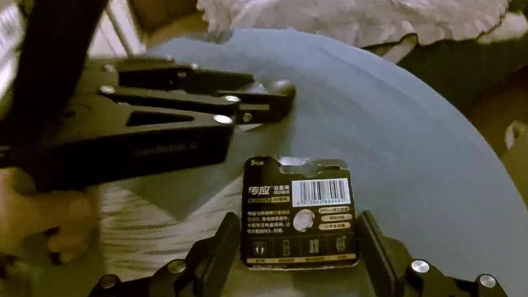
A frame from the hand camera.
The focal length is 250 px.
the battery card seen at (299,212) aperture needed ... 5.7 cm
